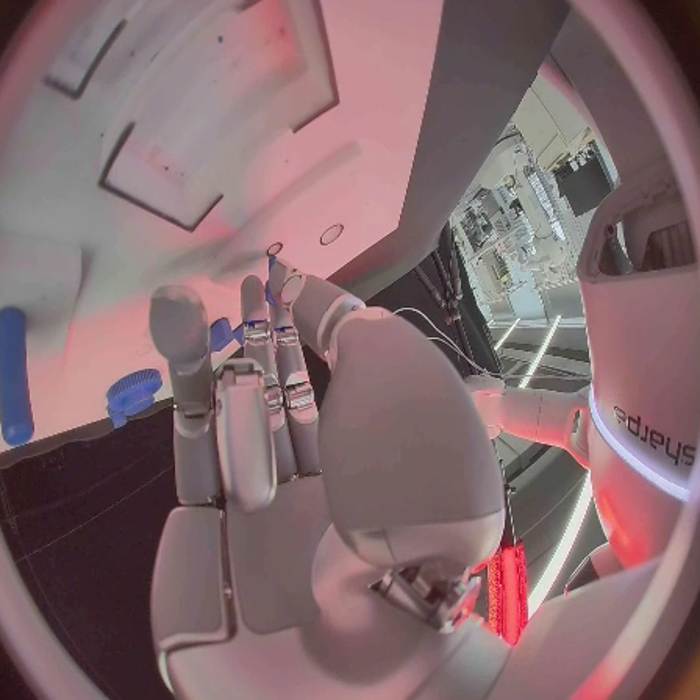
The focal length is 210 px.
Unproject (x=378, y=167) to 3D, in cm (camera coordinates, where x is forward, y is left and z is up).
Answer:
(12.7, -2.2, 10.1)

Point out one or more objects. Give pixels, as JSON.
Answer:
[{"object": "blue peg", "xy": [16, 375]}]

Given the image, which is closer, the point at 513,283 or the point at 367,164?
the point at 367,164

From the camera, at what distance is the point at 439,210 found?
0.291m

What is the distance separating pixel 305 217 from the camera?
12.7cm

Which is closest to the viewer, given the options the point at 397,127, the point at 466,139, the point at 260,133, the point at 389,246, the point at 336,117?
the point at 260,133

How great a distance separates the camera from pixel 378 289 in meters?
0.638

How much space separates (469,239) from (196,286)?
159.51 inches

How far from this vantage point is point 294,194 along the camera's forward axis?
0.102 m

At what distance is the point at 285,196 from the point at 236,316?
115 mm

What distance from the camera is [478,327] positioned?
1.418 m

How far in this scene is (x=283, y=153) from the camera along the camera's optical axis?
0.074 metres

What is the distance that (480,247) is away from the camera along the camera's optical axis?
3124mm

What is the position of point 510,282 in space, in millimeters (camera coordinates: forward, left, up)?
(3108, -2855, 953)

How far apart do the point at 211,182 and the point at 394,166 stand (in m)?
0.131

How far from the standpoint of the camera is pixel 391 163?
129mm

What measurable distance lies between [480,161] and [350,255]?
200mm
